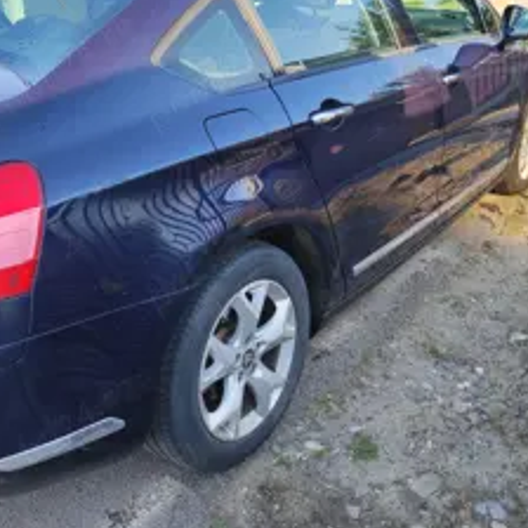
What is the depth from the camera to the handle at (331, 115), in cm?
193.4
